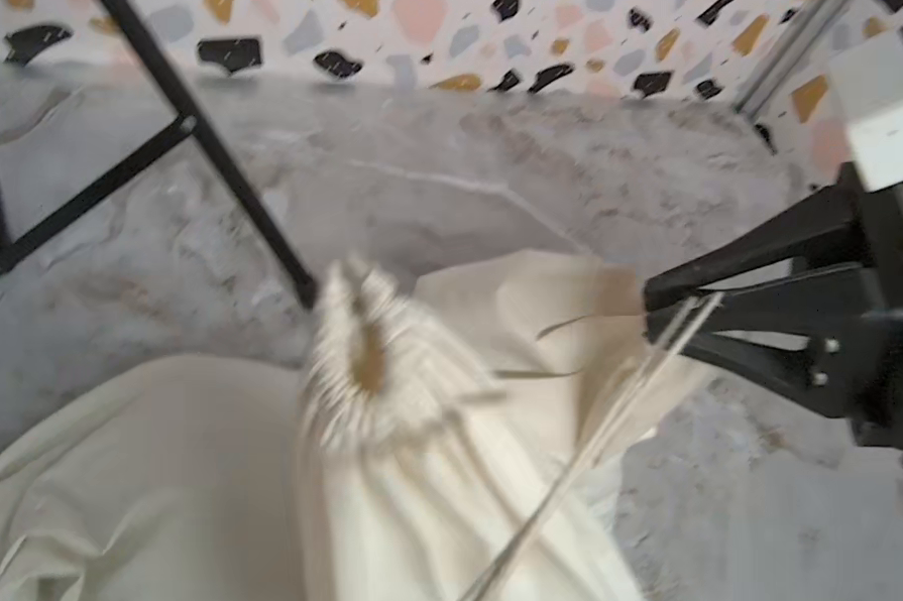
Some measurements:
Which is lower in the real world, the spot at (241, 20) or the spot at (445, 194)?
the spot at (445, 194)

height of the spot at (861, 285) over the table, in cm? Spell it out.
twenty-six centimetres

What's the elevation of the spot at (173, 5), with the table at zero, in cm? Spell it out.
four centimetres

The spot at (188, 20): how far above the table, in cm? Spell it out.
three centimetres

